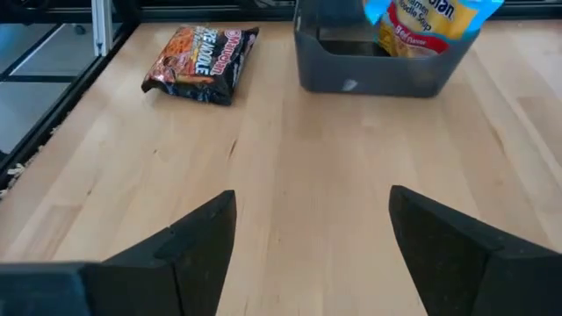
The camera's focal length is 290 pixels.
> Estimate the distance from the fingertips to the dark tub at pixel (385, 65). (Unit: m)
Around 0.266 m.
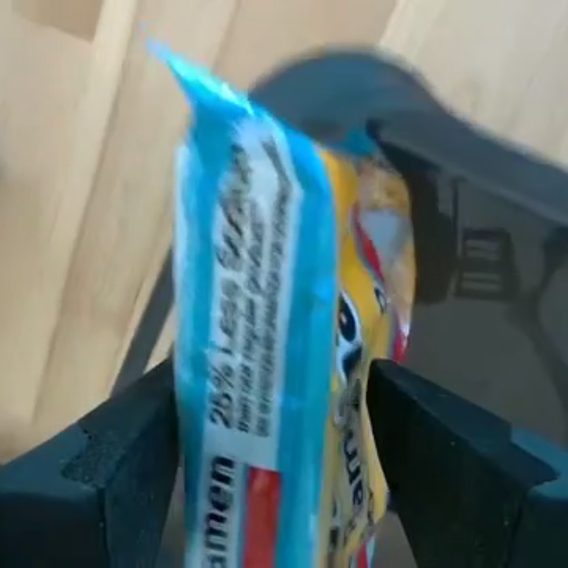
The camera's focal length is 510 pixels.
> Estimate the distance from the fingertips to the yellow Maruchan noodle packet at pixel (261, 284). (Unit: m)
Around 0.038 m.
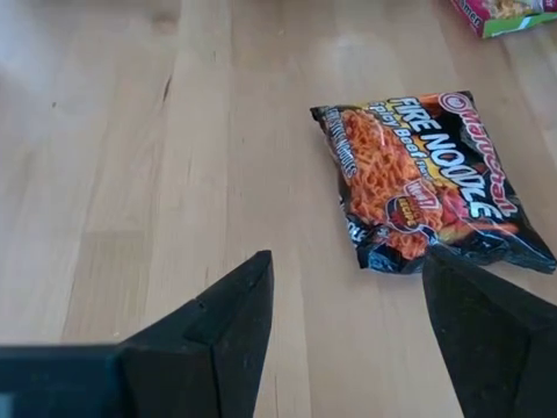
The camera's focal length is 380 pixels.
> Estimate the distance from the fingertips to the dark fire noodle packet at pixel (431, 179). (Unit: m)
Around 0.130 m.
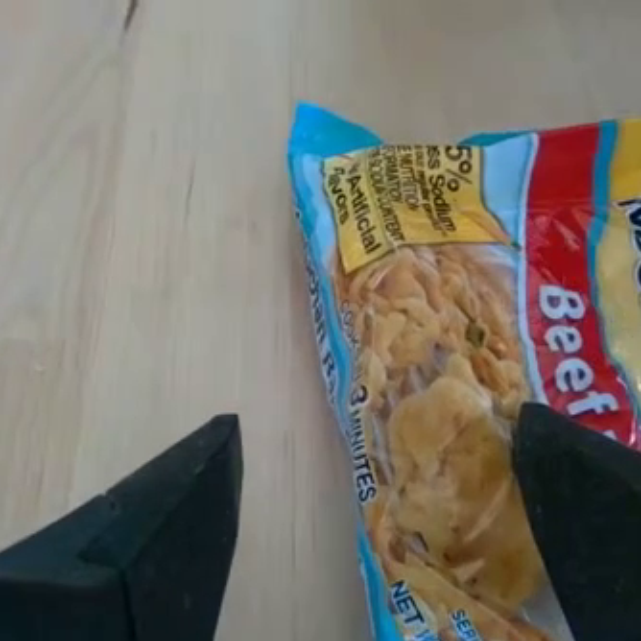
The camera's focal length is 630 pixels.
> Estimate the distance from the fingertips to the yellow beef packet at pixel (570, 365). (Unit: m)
Around 0.040 m.
